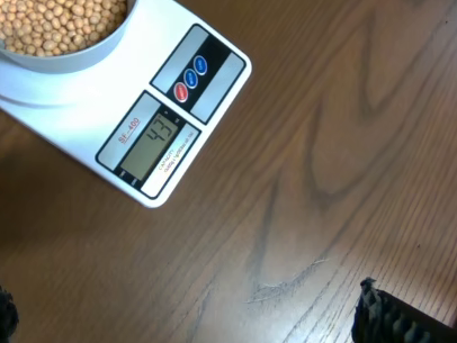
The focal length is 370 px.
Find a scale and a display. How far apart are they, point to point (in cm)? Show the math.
Scale: at (128, 113), depth ≈ 27.7 cm
Display: at (160, 131), depth ≈ 28.2 cm
Offset across the image ≈ 2.7 cm
Depth offset = 28.2 - 27.7 = 0.5 cm
Distance = √(offset across the image² + depth offset²) = √(2.7² + 0.5²) = 2.7 cm
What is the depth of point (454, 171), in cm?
33.5
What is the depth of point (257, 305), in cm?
28.8
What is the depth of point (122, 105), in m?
0.277
